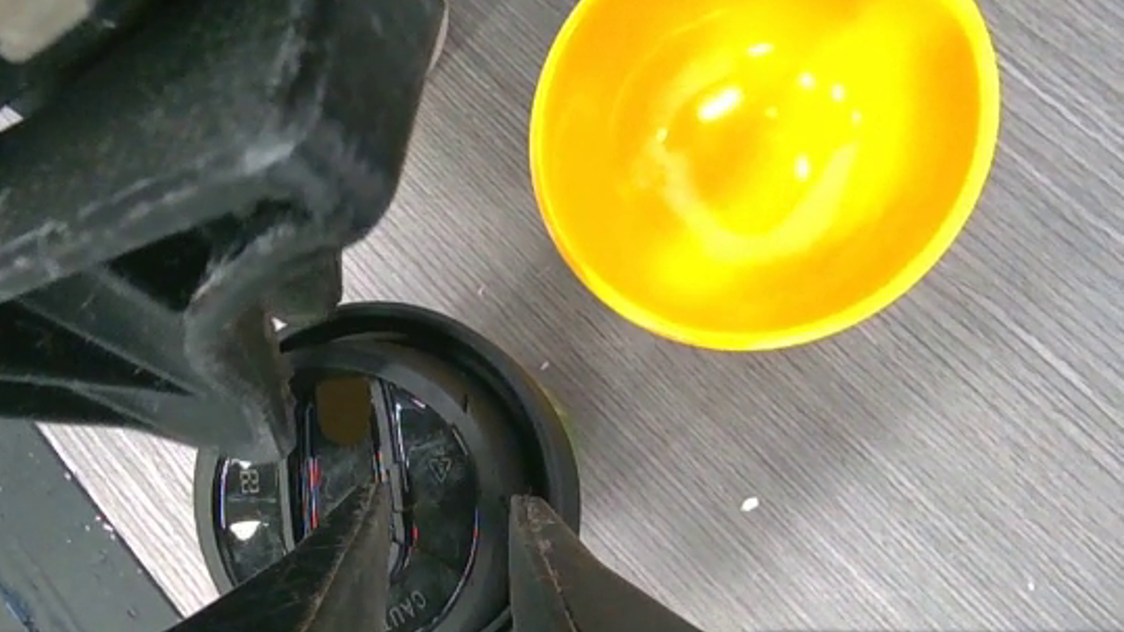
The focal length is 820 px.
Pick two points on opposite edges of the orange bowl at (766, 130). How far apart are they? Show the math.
Real span ≈ 11.0 cm
Edges: (530, 135), (995, 135)
Span in the image = 995 - 530 = 465 px
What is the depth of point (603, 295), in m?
0.215
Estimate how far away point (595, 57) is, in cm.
22.4
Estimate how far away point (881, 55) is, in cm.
21.3
